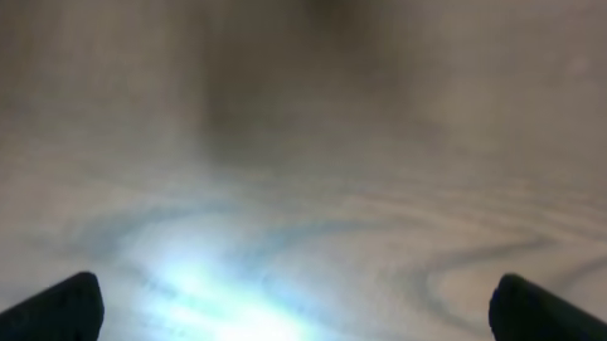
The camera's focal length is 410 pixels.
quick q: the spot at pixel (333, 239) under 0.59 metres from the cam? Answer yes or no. Yes
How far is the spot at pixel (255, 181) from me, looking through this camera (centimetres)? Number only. 26.3
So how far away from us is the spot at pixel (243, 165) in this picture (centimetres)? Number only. 26.2
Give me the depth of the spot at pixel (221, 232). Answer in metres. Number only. 0.262
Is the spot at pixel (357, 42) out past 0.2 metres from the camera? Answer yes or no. Yes
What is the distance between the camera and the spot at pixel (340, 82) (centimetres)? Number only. 26.7
